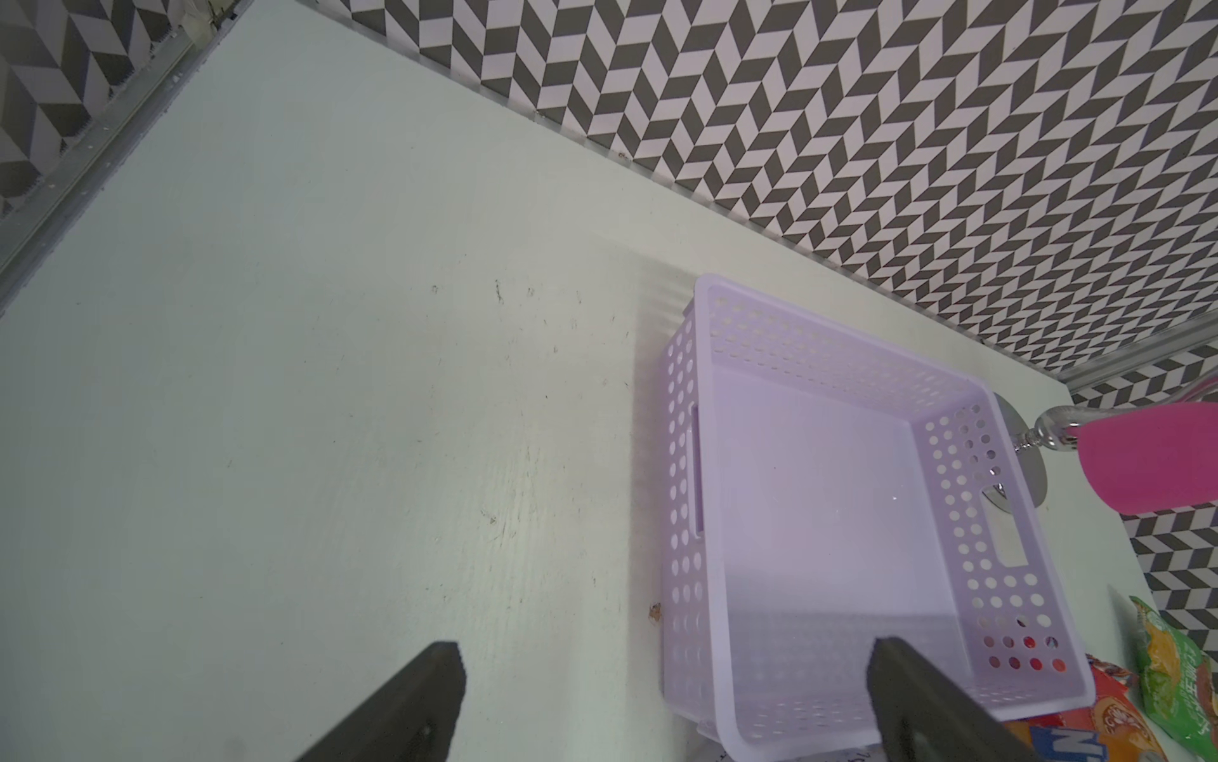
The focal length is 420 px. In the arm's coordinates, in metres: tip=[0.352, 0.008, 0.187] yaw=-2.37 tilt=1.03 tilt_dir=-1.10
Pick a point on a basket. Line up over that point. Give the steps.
Basket: pixel (686, 501)
Spot straight below the gripper: (503, 647)
Offset right in the picture ≈ 0.090 m
Offset up in the picture ≈ 0.074 m
Picture right, in the arm's axes = (cos(yaw), sin(yaw)) = (cos(-2.37), sin(-2.37)) = (-0.717, -0.697)
Picture up, in the arm's axes = (-sin(yaw), cos(yaw)) = (0.697, -0.717)
Move = offset right × picture right + offset up × picture up = 0.090 × (-0.717, -0.697) + 0.074 × (0.697, -0.717) = (-0.013, -0.116) m
New position = tip + move = (0.352, 0.008) + (-0.013, -0.116) = (0.339, -0.108) m
Distance to move = √((-0.013)² + (-0.116)²) = 0.117 m
Lined up to begin with (within 0.02 m)? 0.117 ≥ 0.02, so no
